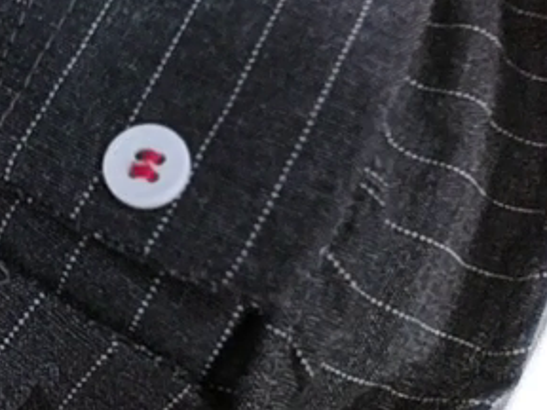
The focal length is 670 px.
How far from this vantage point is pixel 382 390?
12.1 cm

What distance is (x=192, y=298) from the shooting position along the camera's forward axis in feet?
0.34

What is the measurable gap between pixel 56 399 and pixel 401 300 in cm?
6.2

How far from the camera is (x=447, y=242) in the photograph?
0.403 ft

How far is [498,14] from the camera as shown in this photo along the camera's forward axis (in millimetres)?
124

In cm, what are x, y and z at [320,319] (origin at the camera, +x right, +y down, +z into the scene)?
(0.8, 1.9, 11.3)

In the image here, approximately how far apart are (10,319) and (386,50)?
0.08 metres

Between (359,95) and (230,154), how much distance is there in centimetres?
2.4

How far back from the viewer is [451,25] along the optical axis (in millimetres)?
121

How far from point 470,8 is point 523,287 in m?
0.06

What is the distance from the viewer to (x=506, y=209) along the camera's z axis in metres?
0.13

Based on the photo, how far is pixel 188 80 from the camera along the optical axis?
0.10 m

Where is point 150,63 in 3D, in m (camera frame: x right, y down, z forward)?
(-0.019, -0.022, 0.102)

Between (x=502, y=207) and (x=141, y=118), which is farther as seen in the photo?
(x=502, y=207)

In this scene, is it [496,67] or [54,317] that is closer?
[54,317]

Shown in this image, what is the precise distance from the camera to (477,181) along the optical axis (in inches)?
4.93

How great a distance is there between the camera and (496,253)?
0.422ft

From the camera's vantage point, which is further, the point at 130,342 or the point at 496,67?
the point at 496,67

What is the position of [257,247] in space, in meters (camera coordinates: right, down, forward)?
(-0.003, 0.007, 0.106)

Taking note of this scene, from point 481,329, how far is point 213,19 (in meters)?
0.08
